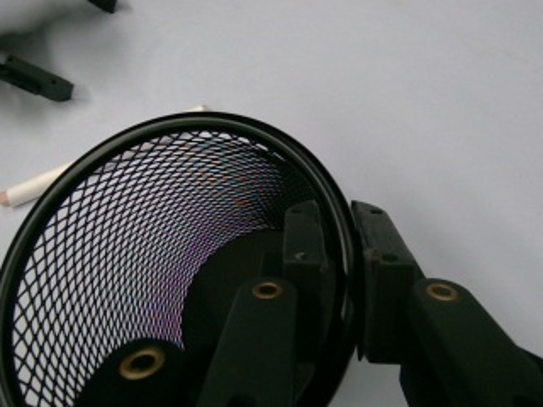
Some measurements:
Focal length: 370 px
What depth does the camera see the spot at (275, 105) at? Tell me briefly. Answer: 0.253 m, roughly.
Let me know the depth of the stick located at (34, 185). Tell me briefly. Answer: Maybe 0.255 m.
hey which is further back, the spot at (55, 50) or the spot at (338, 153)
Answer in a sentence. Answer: That would be the spot at (55, 50).
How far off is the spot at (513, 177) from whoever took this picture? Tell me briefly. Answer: Depth: 0.200 m.
